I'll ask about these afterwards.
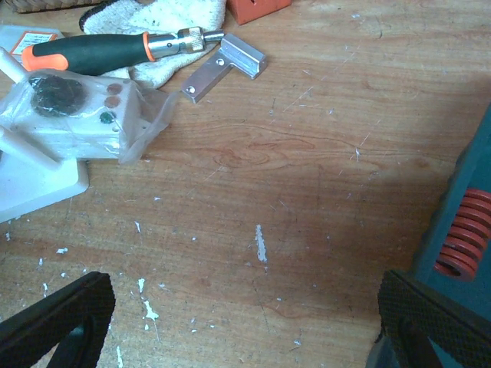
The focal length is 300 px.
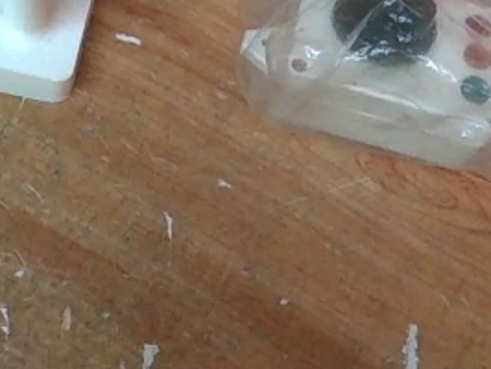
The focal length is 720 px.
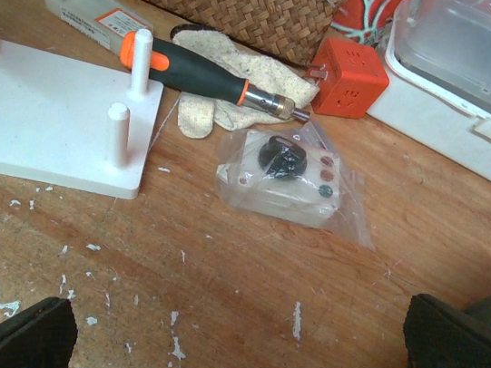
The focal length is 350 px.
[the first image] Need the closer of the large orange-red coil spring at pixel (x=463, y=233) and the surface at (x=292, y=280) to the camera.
The large orange-red coil spring at pixel (x=463, y=233) is closer to the camera.
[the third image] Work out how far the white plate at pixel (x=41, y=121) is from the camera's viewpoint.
About 0.262 m.
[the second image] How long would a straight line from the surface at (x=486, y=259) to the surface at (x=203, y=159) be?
approx 0.117 m
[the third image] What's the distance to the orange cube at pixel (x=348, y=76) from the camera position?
Its depth is about 0.351 m.
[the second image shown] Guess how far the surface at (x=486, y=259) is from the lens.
That's 0.278 m.
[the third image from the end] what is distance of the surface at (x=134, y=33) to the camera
It's roughly 0.297 m from the lens.
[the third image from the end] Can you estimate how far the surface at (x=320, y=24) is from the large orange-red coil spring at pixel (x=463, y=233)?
Looks like 0.229 m.
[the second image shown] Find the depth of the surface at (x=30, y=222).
Maybe 0.237 m.
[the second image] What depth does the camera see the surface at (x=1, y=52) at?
It's about 0.241 m away.
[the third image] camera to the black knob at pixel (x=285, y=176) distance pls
Around 0.269 m.
